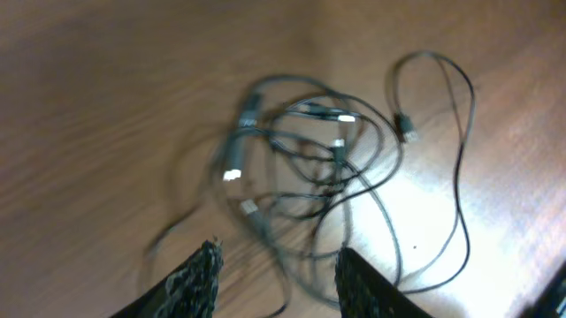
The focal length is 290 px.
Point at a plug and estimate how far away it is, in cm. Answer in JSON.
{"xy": [408, 133], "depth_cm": 33.4}
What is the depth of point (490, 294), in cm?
38.4
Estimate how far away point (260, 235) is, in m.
0.275
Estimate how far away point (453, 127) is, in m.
0.364
